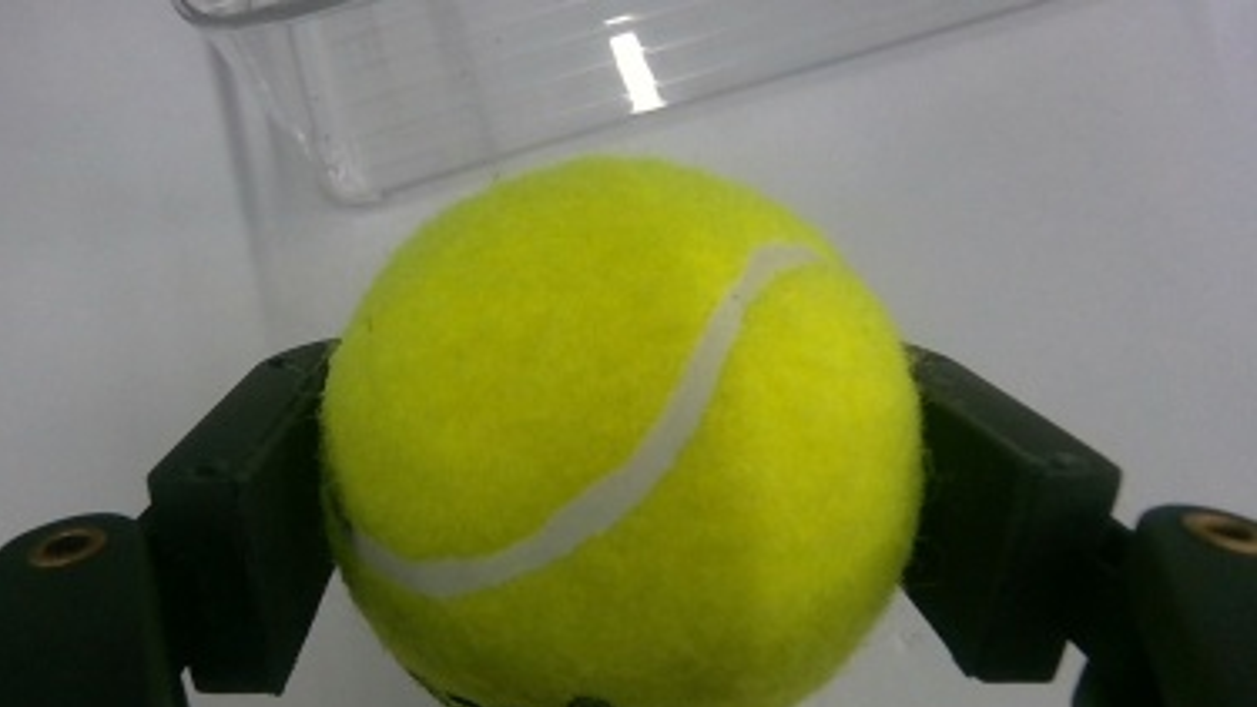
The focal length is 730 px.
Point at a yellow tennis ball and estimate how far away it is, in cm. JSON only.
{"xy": [625, 454], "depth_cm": 6.5}
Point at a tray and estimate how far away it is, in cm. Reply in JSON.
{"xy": [591, 85], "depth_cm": 20.3}
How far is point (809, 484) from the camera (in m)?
0.066
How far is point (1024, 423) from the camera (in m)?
0.077
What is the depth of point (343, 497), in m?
0.078
